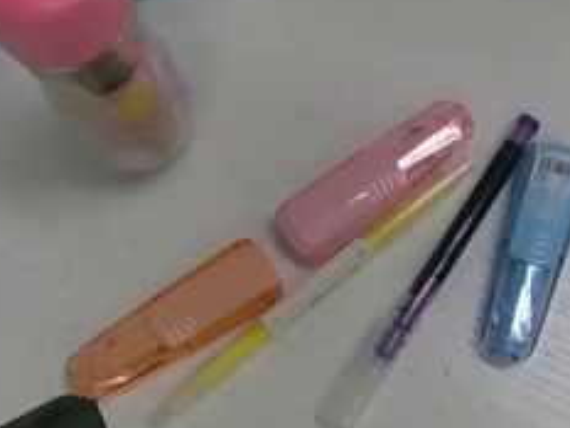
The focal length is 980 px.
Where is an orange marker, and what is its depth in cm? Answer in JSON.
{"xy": [232, 289], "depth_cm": 35.4}
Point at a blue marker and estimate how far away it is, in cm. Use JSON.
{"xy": [554, 178], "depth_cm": 36.6}
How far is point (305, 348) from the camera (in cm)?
36.1
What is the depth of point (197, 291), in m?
0.355
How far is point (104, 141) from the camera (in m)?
0.339
